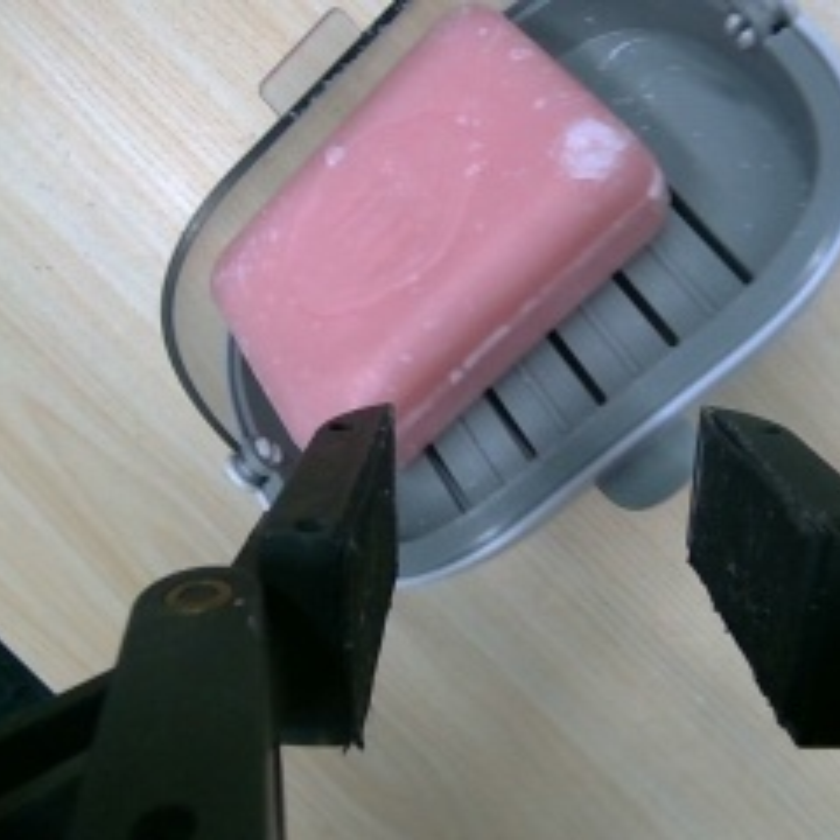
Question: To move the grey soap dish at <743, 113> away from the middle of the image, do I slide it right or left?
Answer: right

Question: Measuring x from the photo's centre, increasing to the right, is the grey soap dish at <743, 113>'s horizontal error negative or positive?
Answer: positive

